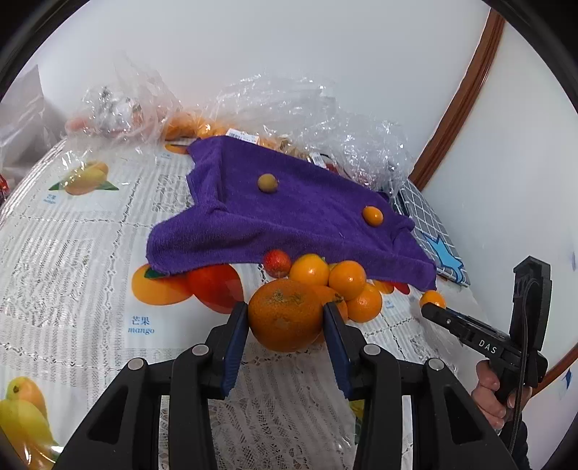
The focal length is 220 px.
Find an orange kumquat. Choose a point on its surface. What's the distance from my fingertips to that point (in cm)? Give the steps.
Where the fingertips would meet: at (284, 308), depth ≈ 13.1 cm
Orange kumquat: at (373, 216), depth ≈ 34.7 cm
Ahead = object depth − fingertip depth = 34.7 − 13.1 = 21.6 cm
Right of the fingertips ≈ 14.7 cm
Down from the fingertips ≈ -9.2 cm
Straight-line distance = √(ahead² + right² + down²) = √(21.6² + 14.7² + (-9.2)²) = 27.7 cm
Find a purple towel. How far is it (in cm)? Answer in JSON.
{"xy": [307, 217], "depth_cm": 27.9}
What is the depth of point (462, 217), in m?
0.547
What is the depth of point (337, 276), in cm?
16.5
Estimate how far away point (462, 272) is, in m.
0.403
